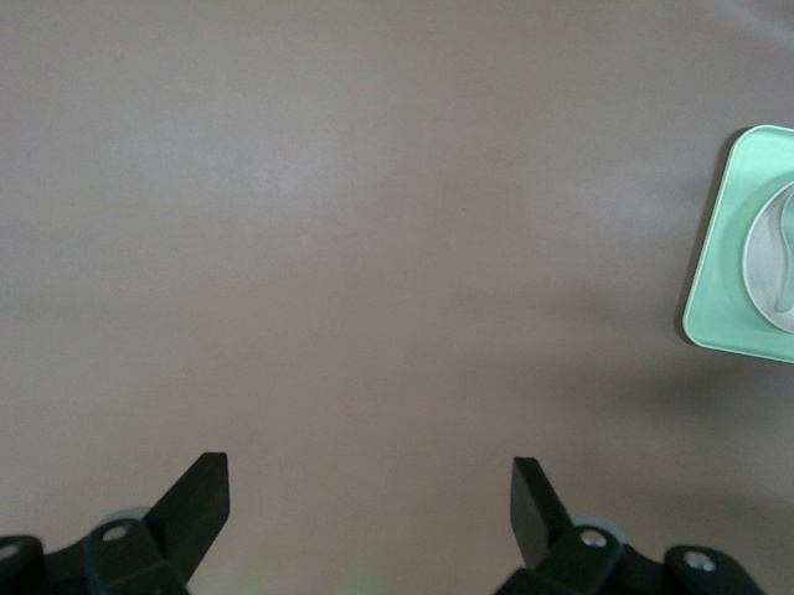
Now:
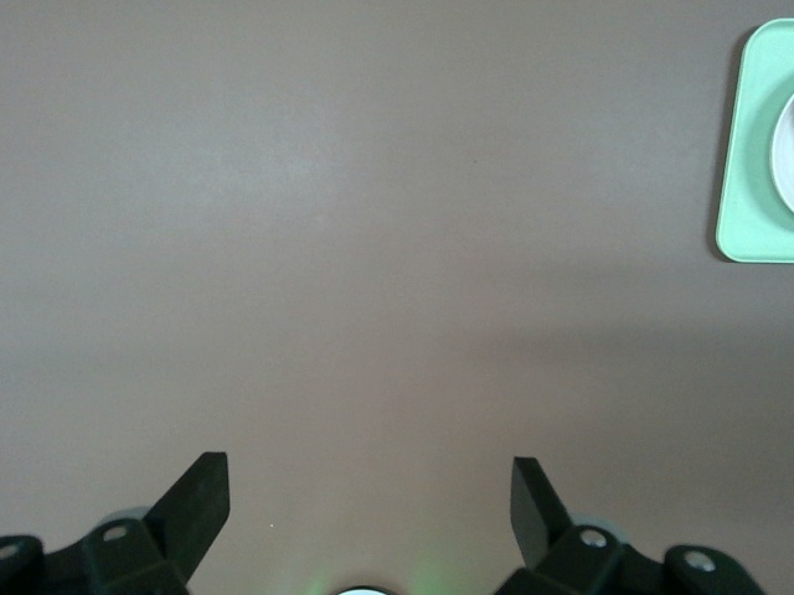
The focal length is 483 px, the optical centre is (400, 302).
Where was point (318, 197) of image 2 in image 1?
[304, 218]
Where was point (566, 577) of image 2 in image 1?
on the gripper
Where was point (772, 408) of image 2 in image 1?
[712, 490]
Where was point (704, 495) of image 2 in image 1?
hidden
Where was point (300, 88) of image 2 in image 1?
[304, 109]
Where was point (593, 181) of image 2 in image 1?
[574, 247]
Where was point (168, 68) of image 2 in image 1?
[175, 67]
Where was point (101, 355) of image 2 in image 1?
[60, 338]
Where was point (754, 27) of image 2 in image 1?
[745, 128]
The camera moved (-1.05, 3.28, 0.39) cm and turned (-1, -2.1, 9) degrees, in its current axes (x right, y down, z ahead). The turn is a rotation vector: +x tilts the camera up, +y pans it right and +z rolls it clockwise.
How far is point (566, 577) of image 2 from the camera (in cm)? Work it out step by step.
Match in image 1: it moves with the camera, so can't triangulate
Depth by eye ≈ 9.4 cm
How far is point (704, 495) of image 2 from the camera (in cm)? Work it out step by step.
Match in image 1: hidden, so can't triangulate
Depth by eye ≈ 63.2 cm
